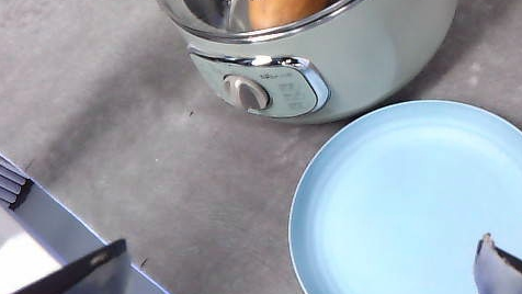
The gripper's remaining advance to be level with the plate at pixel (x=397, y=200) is 24 centimetres.
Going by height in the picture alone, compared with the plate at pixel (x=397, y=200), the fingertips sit lower.
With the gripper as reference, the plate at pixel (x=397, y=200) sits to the right.
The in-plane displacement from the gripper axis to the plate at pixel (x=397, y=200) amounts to 8 centimetres to the right and 10 centimetres down.
